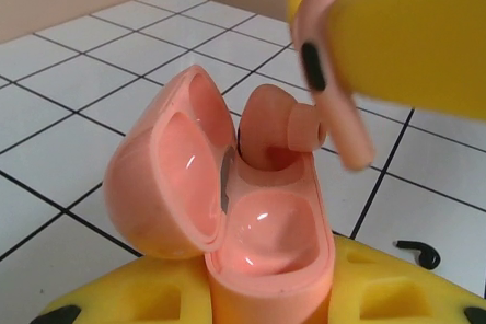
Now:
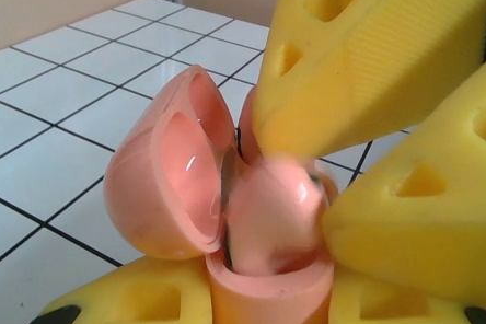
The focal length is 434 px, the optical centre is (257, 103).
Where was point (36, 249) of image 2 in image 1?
[57, 235]
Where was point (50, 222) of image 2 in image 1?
[71, 209]
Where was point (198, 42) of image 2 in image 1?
[220, 35]
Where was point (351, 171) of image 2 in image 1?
[378, 171]
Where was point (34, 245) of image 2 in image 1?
[55, 232]
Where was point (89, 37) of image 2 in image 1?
[111, 27]
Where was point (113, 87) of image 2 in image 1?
[135, 76]
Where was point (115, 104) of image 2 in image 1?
[137, 93]
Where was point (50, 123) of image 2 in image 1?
[72, 110]
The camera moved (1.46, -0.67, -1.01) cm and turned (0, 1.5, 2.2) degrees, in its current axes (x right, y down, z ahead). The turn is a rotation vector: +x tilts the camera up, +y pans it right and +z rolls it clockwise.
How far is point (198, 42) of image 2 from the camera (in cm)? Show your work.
Match in image 1: (220, 35)
Lens distortion: small
Without the rotation = (220, 35) rotated by (0, -1.5, -2.2) degrees = (206, 37)
Shift in x = 206 - 198 = 8 px, too small to triangulate
Estimated depth ≈ 66.3 cm
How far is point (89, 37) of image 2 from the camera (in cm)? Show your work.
Match in image 1: (111, 27)
Lens distortion: small
Without the rotation = (111, 27) rotated by (0, -1.5, -2.2) degrees = (95, 32)
Shift in x = 95 - 89 = 6 px, too small to triangulate
Estimated depth ≈ 64.7 cm
